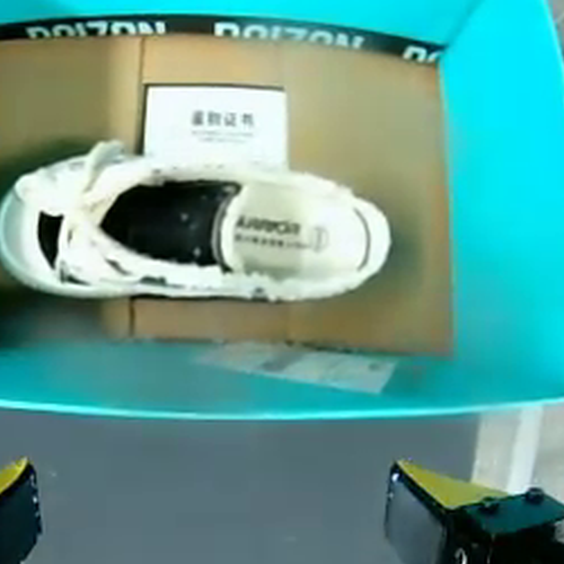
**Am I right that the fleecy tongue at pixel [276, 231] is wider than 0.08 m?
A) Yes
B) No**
B) No

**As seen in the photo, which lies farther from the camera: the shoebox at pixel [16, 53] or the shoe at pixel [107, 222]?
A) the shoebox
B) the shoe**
A) the shoebox

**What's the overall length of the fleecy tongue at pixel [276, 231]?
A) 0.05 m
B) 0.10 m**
B) 0.10 m

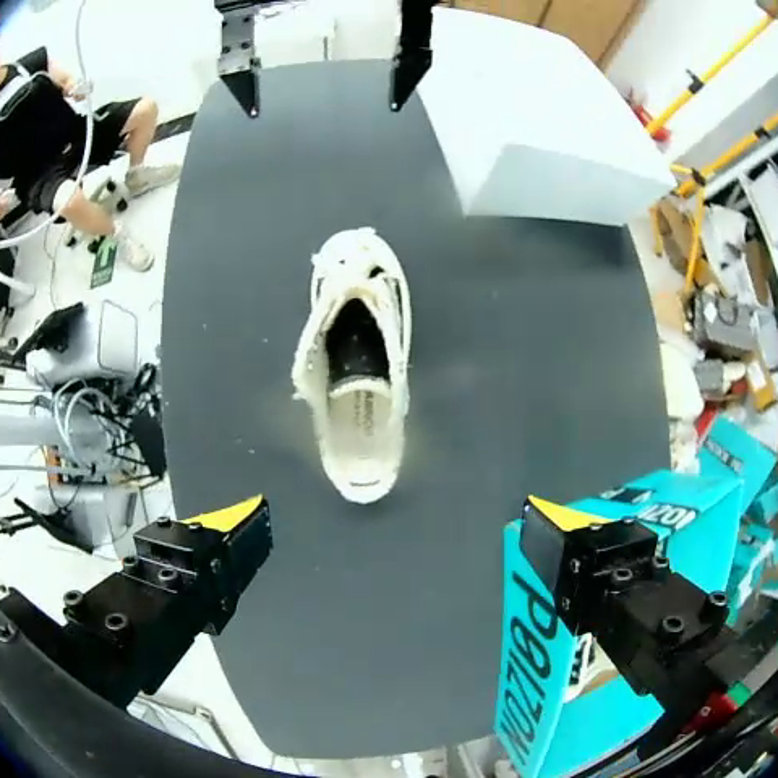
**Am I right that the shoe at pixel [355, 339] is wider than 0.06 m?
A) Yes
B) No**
A) Yes

